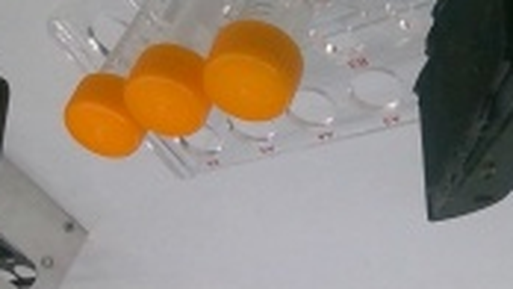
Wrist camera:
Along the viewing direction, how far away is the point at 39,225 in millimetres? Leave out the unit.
414
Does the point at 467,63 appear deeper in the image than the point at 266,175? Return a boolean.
False
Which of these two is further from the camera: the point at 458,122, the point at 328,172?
point at 328,172
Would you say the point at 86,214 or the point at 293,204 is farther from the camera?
point at 86,214
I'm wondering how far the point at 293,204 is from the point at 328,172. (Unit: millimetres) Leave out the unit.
37
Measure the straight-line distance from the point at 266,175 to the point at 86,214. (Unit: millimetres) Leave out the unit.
145
